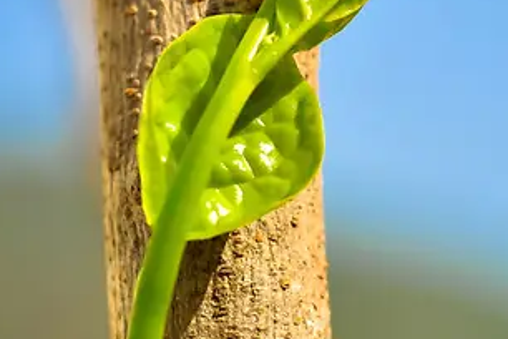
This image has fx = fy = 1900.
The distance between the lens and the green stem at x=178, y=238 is 26.0 cm.
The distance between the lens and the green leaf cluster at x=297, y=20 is 27.0 cm.
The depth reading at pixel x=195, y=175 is 26.2 cm.
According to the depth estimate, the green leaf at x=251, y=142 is 26.9 cm from the camera.
